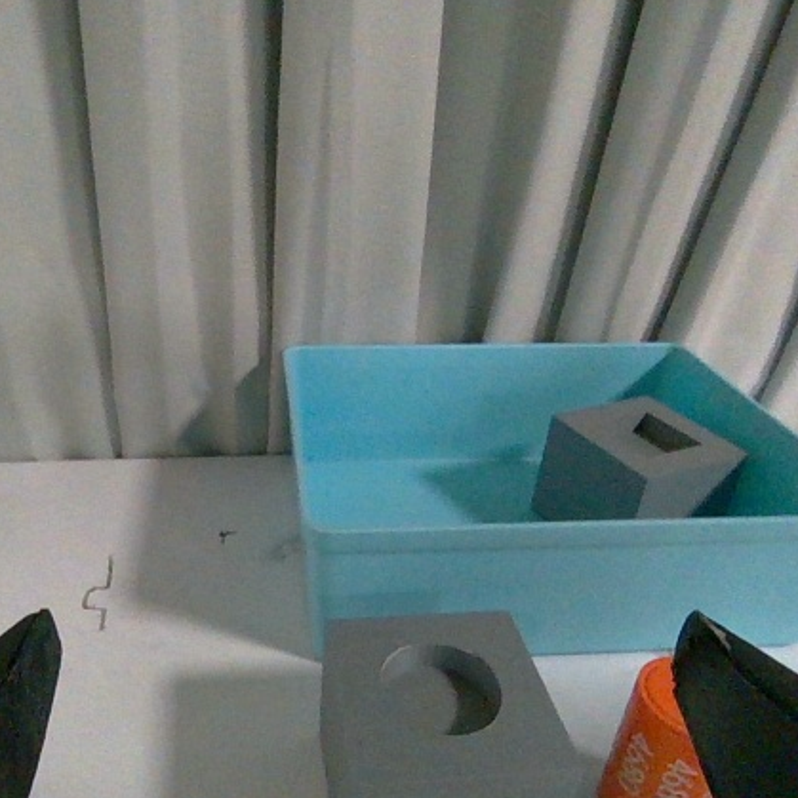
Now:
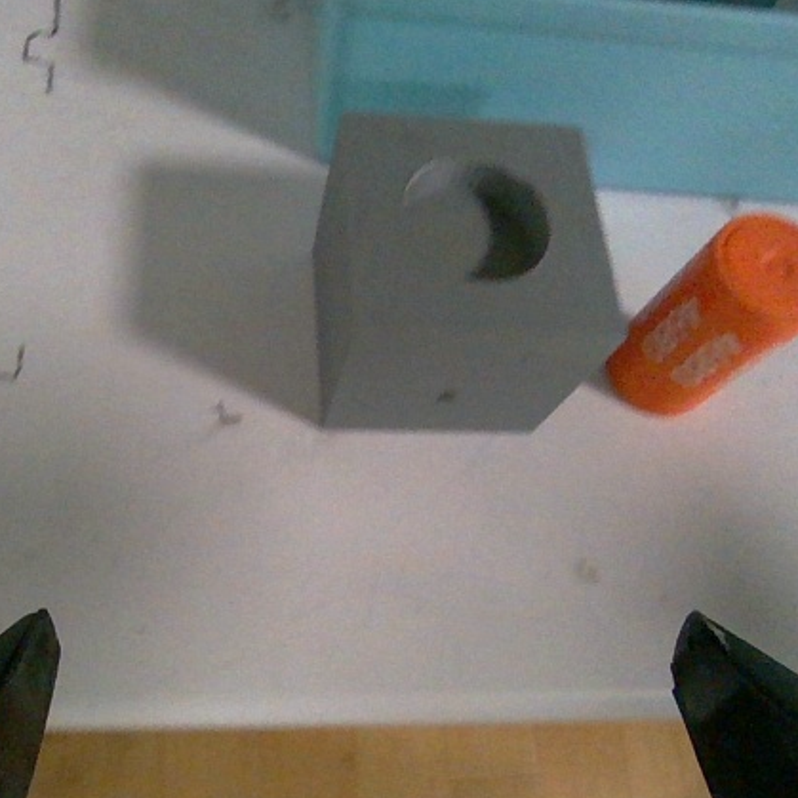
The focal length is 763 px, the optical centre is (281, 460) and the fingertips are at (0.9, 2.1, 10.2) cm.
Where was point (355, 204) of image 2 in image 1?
[342, 687]
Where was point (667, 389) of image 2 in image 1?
out of view
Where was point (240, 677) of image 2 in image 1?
out of view
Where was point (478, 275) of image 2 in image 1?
[451, 732]
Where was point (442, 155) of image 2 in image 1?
[406, 642]
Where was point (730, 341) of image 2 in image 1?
[684, 765]
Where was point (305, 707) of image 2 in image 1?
out of view
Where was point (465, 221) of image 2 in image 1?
[434, 690]
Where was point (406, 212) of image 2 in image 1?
[384, 688]
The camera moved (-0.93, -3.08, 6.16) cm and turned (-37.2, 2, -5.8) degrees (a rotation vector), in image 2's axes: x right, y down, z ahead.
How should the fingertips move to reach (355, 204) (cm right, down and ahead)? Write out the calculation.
Match in image 1: (342, 687)
Lens distortion: small
Corrected for the turn = (342, 687) rotated by (37.2, -2, 5.8) degrees = (318, 178)
Parallax in x = 318 - 355 = -37 px
Pixels from centre = 318 - 281 = 37 px
Depth = (focal length × move right - pixels from centre × move ahead) / parallax = (763 × (-0.93) - 37 × 6.16) / (-37) = (-709.59 - 227.92) / (-37) = -937.51 / (-37) = 25.3 cm
Right of the camera = (x - centre x) × depth / focal length = (355 - 281) × 25.3 / 763 = 2.5 cm
Down from the camera = (y - centre y) × depth / focal length = (204 - 460) × 25.3 / 763 = -8.5 cm
From the fingertips = (right, down, depth) - fingertips = (2.5, -8.5, 25.3) - (0.9, 2.1, 10.2) = (1.6, -10.6, 15.1) cm
Between the fingers? no
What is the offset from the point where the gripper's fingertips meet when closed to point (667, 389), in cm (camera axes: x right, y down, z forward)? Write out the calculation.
Match in image 1: out of view, so can't triangulate
Depth by eye ≈ 30.2 cm
Right of the camera = (x - centre x) × depth / focal length = (667 - 281) × 30.2 / 763 = 15.3 cm
Down from the camera = (y - centre y) × depth / focal length = (389 - 460) × 30.2 / 763 = -2.8 cm
From the fingertips = (right, down, depth) - fingertips = (15.3, -2.8, 30.2) - (0.9, 2.1, 10.2) = (14.4, -4.9, 20.0) cm
Between the fingers? no
